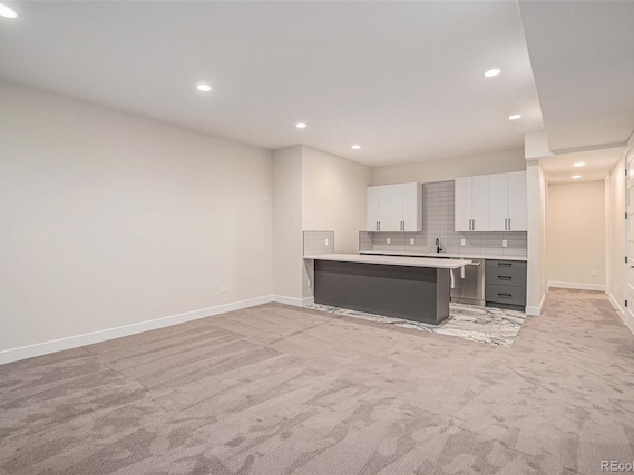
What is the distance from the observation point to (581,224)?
784cm

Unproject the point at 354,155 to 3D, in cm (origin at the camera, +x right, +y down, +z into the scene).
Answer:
(75, -163, 680)

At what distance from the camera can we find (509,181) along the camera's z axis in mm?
5861

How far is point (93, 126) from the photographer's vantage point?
407cm

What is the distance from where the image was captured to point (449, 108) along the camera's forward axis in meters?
4.21

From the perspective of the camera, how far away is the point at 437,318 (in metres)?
4.71

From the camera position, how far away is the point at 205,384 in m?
2.92

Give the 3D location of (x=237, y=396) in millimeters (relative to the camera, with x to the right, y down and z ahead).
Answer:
(-619, 1246, 2692)

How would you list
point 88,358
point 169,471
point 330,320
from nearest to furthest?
point 169,471 → point 88,358 → point 330,320

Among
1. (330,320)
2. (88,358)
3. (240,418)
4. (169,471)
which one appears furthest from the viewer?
(330,320)

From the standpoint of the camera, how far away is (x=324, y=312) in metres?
5.58

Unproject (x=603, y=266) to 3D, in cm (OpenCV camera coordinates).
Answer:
(629, 64, 758)

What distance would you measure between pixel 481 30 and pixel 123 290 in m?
4.64

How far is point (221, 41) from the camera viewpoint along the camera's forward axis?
2.76 m

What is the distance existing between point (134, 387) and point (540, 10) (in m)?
3.80

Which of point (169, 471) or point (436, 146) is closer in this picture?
point (169, 471)

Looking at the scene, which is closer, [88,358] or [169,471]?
[169,471]

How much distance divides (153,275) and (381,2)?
13.5 ft

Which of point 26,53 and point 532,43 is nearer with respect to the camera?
point 532,43

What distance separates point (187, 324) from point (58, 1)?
381 centimetres

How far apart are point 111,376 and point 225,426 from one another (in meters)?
1.48

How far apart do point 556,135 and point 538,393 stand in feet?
10.0

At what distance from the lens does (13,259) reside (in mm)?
3483
